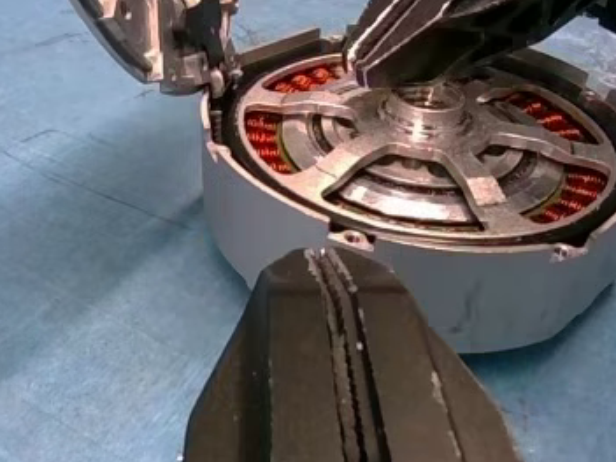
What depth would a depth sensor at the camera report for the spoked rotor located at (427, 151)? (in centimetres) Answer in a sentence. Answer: The estimated depth of the spoked rotor located at (427, 151) from the camera is 13.6cm.
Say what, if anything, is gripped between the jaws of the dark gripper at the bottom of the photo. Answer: Nothing that can be seen
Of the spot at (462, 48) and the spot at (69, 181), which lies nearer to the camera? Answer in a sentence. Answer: Measured from the camera, the closer of the spot at (462, 48) and the spot at (69, 181) is the spot at (462, 48).
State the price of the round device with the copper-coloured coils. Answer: Can't tell from the photo
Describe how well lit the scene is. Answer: Brightly lit, with some soft shadows
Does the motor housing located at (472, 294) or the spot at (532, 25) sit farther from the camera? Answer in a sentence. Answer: For the motor housing located at (472, 294) versus the spot at (532, 25), the deeper object is the spot at (532, 25).
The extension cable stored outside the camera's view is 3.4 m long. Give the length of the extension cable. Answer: 3.4 m
